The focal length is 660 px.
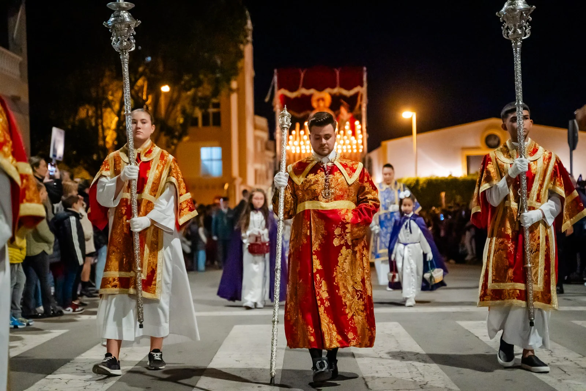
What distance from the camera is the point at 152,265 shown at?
18.6ft

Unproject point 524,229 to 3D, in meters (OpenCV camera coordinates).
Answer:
(1.89, 0.27, 5.41)

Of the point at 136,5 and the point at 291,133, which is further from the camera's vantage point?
the point at 291,133

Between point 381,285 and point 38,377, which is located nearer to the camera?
point 38,377

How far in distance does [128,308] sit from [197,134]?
107 feet

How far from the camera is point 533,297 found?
5473 millimetres

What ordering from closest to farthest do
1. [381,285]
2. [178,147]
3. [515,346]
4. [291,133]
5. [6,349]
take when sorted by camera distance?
[6,349] < [515,346] < [381,285] < [291,133] < [178,147]

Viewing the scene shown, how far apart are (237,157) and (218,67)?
48.1 ft

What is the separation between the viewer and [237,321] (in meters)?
8.49

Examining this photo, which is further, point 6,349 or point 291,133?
point 291,133

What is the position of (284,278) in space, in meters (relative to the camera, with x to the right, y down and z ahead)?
(-0.13, 1.36, 10.85)

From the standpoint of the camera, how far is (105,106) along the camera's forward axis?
2172 cm

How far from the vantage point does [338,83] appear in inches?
973

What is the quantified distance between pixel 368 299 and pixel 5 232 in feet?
9.20

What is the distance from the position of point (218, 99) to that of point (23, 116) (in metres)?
15.5

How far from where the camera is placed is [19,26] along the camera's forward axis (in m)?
19.5

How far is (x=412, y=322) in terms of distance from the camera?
805 centimetres

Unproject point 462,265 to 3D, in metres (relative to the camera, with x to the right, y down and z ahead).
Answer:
(4.64, 1.93, 18.20)

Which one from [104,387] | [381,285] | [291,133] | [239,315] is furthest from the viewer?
[291,133]

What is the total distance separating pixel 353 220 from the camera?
525 centimetres

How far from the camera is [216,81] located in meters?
25.2

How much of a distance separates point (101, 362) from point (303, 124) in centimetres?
2023

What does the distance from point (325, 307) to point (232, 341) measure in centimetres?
208
